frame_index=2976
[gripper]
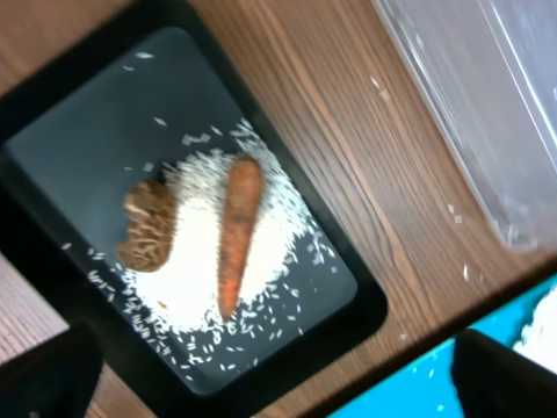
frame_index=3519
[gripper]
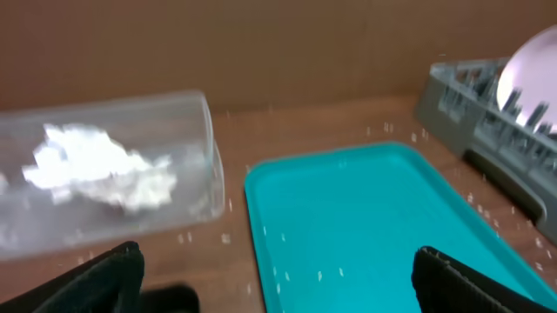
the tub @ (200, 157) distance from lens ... 499 millimeters
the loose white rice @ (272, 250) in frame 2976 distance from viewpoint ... 293 millimeters
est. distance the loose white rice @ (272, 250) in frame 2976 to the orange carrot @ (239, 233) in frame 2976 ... 40 millimeters
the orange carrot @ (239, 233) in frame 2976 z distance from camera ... 264 millimeters
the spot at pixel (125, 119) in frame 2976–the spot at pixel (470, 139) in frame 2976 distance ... 255 millimeters
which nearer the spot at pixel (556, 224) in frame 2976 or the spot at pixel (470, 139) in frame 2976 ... the spot at pixel (556, 224) in frame 2976
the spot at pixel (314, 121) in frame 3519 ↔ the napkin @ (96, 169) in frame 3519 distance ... 403 millimeters
